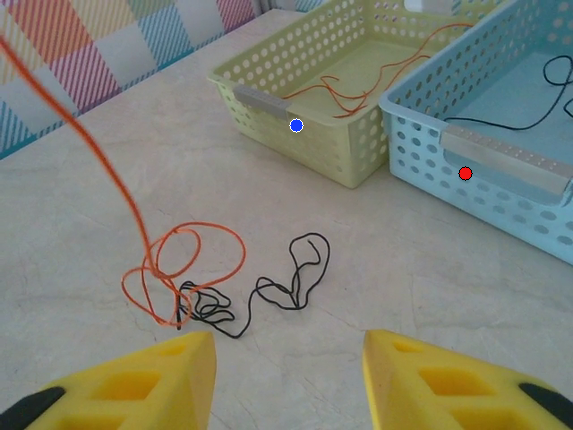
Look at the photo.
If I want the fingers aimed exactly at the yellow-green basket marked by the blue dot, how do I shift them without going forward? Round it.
0.01 m right, 0.00 m up.
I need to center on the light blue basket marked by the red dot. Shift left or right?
Right.
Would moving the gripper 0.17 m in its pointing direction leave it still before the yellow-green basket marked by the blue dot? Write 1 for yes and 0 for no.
1
